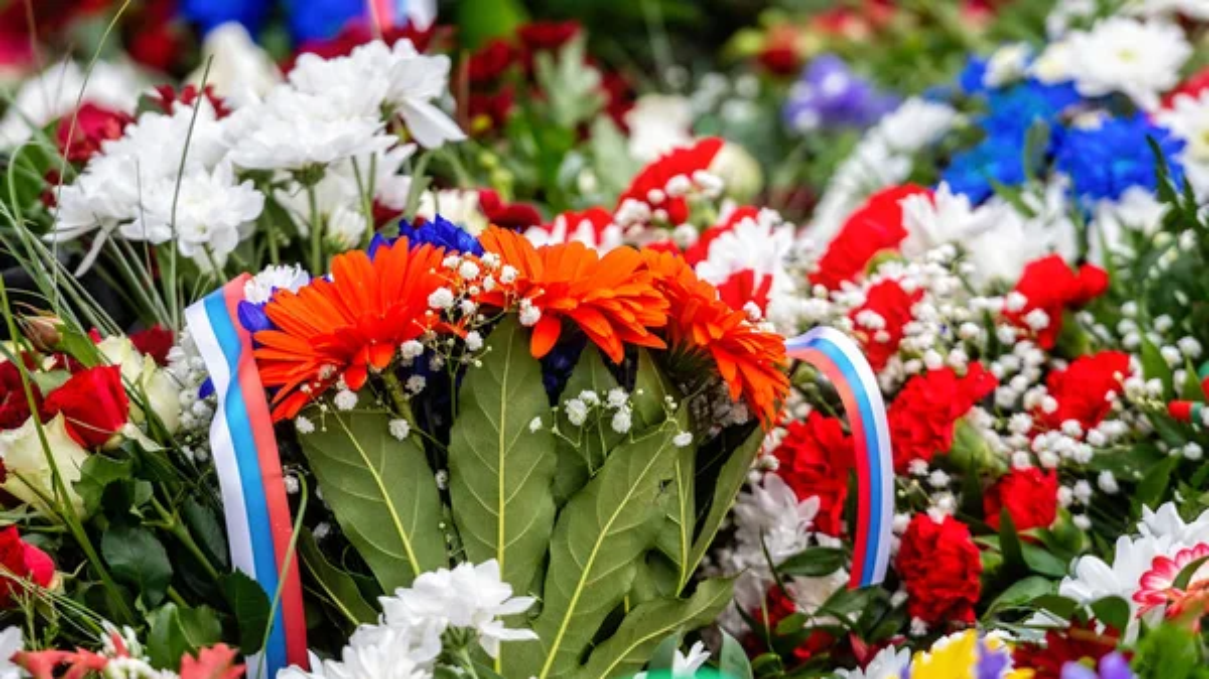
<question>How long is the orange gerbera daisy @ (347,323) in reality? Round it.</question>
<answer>10 cm</answer>
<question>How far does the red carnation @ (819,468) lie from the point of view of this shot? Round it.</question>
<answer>106 cm</answer>
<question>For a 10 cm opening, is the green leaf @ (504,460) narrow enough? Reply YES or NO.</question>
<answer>YES</answer>
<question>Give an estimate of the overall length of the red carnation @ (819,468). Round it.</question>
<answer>6 cm</answer>
